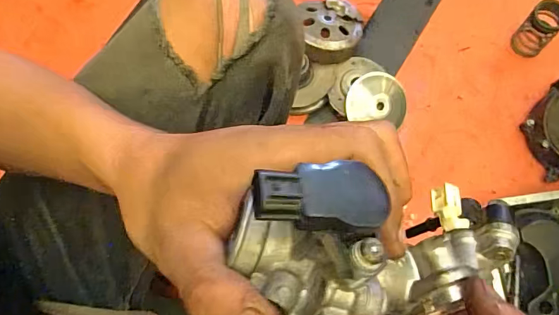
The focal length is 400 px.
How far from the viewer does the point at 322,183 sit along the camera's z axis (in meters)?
0.12

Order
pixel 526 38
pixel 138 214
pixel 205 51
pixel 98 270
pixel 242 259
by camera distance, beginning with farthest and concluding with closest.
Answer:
pixel 526 38 > pixel 98 270 > pixel 205 51 > pixel 138 214 > pixel 242 259

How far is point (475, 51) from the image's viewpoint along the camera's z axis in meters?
0.73

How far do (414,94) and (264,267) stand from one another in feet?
2.14

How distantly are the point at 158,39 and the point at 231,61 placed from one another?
53 millimetres

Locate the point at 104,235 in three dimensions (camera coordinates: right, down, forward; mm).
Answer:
(-166, 74, 403)

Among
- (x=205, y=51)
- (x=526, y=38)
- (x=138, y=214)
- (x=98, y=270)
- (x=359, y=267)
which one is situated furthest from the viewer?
(x=526, y=38)

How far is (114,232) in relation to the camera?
0.41 m

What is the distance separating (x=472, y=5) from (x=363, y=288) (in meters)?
0.80

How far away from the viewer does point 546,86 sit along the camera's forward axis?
0.69m

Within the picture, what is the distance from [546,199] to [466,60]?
28.7 cm

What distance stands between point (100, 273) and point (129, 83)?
195 millimetres

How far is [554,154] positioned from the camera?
2.066 ft

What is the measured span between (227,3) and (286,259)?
8.01 inches

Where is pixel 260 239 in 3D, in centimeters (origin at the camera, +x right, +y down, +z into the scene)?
(-0.6, 2.9, 14.4)

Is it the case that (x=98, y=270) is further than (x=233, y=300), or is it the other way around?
(x=98, y=270)

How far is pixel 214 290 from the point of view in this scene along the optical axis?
13.5 centimetres

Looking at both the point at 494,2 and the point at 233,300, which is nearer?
the point at 233,300

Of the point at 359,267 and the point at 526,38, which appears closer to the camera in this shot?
the point at 359,267

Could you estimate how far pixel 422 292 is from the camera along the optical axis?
152 millimetres

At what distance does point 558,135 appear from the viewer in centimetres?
62.0

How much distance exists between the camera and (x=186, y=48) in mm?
291

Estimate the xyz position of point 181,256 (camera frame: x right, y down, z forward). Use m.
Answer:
(-0.036, 0.037, 0.154)
